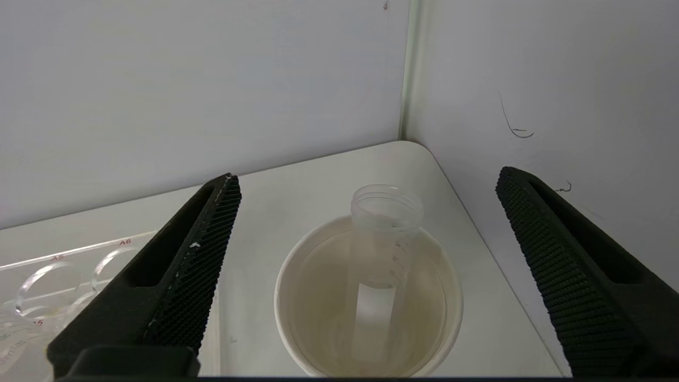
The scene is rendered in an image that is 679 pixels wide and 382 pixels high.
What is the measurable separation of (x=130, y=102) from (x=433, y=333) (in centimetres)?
24.6

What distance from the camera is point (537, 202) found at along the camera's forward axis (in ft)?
0.325

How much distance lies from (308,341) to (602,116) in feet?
0.484

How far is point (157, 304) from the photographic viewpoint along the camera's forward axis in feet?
0.237

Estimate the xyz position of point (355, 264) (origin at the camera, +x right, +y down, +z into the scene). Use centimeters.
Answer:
(0.6, 3.2, 16.2)

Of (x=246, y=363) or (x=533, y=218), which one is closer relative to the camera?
(x=533, y=218)

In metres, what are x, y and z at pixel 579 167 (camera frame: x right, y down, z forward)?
(0.102, -0.012, 0.148)

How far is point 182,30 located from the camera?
0.711ft

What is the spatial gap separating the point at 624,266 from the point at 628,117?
0.069 meters

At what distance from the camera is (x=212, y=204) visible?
0.105 metres

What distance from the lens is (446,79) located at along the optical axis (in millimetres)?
243

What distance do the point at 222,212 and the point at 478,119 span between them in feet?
0.565

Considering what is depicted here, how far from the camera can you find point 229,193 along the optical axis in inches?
4.65

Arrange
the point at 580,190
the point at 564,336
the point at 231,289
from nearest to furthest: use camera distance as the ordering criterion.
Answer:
the point at 564,336
the point at 580,190
the point at 231,289

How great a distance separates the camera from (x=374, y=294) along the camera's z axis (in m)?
0.150

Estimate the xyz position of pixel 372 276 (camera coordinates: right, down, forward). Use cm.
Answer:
(1.4, 3.7, 15.7)

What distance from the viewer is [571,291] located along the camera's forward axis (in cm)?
8.4

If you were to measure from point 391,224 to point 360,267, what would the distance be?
0.98 inches

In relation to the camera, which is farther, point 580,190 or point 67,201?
point 67,201

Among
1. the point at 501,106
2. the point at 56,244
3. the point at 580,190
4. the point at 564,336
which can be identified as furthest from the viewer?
the point at 56,244

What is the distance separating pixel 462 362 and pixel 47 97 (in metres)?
0.315

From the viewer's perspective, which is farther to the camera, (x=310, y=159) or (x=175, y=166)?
(x=310, y=159)

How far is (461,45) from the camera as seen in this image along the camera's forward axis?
213mm
